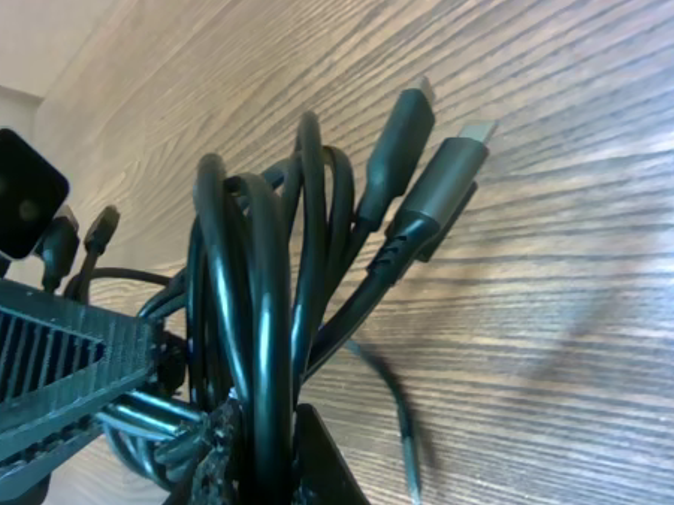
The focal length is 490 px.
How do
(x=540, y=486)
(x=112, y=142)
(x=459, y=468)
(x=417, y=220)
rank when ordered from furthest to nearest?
(x=112, y=142), (x=459, y=468), (x=540, y=486), (x=417, y=220)

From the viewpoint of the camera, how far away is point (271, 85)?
1.151 feet

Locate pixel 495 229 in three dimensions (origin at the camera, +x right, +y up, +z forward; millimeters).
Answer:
(70, 10, 225)

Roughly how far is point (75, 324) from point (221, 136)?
282mm

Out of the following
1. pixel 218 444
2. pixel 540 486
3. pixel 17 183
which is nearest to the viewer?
pixel 218 444

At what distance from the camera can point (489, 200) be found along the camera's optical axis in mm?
228

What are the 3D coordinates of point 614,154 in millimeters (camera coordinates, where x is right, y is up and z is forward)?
(105, 37, 196)

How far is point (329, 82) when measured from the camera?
1.014 feet

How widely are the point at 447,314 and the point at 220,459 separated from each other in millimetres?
183

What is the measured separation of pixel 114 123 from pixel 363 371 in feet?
1.562

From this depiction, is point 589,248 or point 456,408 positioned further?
point 456,408

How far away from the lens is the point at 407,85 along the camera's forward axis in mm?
266

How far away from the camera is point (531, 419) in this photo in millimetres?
207

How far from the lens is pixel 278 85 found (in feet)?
1.132

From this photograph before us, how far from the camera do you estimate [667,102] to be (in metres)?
0.186

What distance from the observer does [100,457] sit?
1.689 feet

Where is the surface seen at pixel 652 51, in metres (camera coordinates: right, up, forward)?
(0.115, 0.074, 0.190)

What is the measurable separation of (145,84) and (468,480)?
49.0cm

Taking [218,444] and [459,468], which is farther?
[459,468]

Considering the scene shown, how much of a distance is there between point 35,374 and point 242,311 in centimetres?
8.7

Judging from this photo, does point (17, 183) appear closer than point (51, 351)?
No

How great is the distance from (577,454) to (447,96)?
16.8 centimetres

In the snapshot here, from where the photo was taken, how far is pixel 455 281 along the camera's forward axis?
236mm
